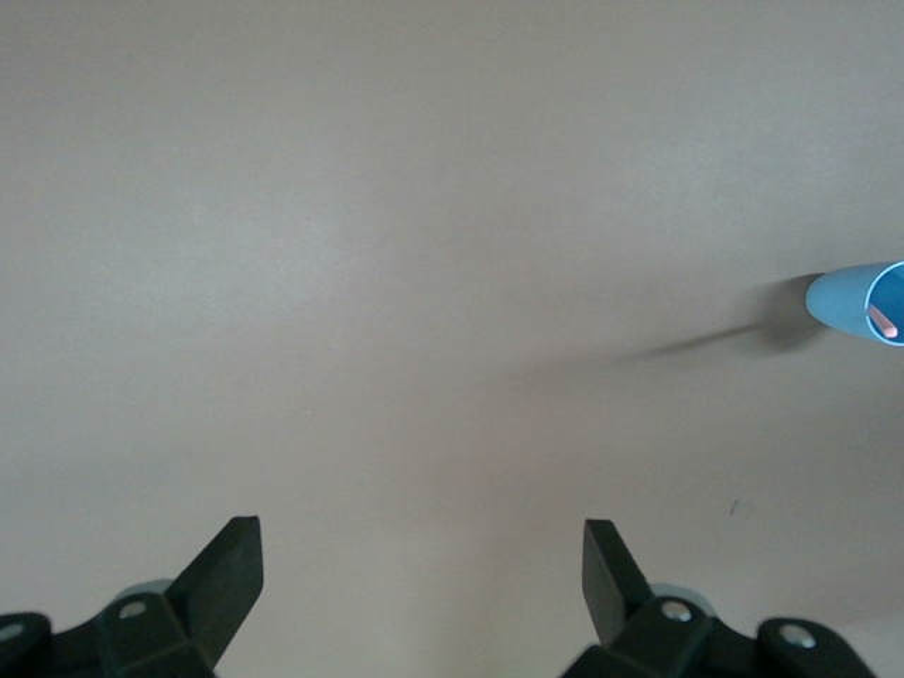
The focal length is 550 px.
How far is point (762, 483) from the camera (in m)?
0.628
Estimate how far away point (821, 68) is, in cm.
55.6
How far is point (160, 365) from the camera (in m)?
0.593
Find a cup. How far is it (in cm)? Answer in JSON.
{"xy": [858, 302], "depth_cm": 50.0}
